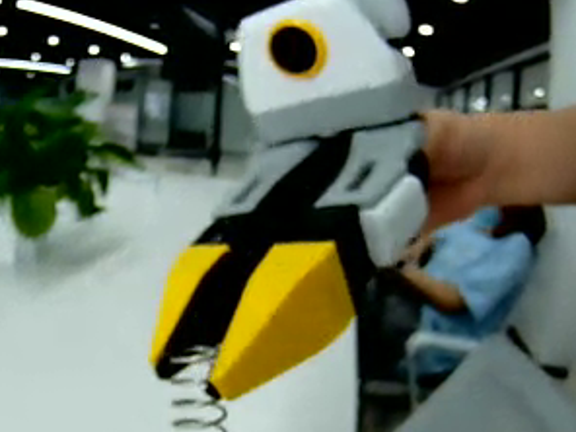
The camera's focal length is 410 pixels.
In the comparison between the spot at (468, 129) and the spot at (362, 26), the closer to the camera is the spot at (362, 26).
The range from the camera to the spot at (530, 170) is 236 millimeters.
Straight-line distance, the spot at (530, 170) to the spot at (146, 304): 484 millimeters.
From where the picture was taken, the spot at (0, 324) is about 401 millimeters away.
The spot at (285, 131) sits 198 millimeters from the camera.
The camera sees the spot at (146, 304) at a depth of 531 millimeters.
